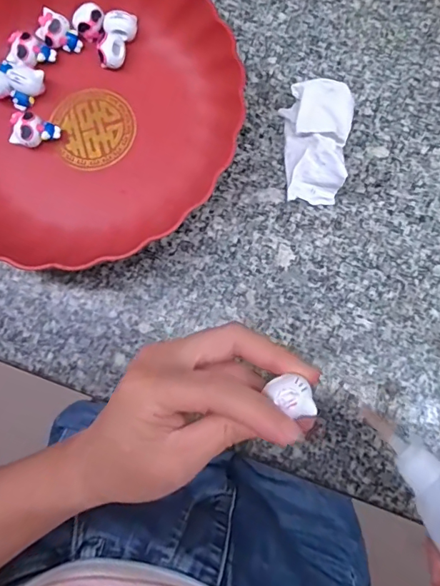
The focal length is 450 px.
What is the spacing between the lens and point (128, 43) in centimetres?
36.0

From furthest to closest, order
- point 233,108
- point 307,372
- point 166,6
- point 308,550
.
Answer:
1. point 308,550
2. point 166,6
3. point 233,108
4. point 307,372

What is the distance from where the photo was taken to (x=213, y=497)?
41.9 centimetres

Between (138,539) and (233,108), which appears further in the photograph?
(138,539)

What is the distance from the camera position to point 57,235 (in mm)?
344

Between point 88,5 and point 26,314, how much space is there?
24.8cm

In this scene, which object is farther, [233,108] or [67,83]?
[67,83]

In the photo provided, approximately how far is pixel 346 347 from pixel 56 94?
12.17 inches

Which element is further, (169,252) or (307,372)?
(169,252)

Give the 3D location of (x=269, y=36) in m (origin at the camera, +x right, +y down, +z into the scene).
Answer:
(0.043, -0.220, 0.359)

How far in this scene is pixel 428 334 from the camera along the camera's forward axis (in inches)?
12.61

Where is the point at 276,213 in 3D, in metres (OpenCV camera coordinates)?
(0.044, -0.063, 0.340)

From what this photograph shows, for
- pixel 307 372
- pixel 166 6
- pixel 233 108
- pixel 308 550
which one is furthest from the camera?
pixel 308 550

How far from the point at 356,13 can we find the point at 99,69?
0.224 meters

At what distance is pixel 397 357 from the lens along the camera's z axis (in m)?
0.320

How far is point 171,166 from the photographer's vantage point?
0.345m

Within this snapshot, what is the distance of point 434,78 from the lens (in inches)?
13.56

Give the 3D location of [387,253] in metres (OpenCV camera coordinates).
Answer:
(0.128, -0.031, 0.330)

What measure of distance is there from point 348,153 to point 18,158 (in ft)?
0.859

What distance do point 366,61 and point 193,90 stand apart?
0.146 metres

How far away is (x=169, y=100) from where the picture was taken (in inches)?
13.96

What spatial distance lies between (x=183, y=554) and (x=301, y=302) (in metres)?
0.202

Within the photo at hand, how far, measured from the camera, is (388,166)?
33.8cm
